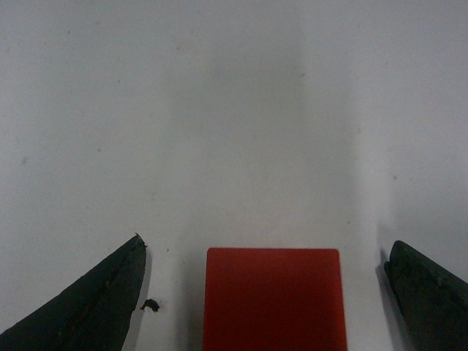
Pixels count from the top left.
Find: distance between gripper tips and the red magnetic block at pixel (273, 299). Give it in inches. About 1.1 in
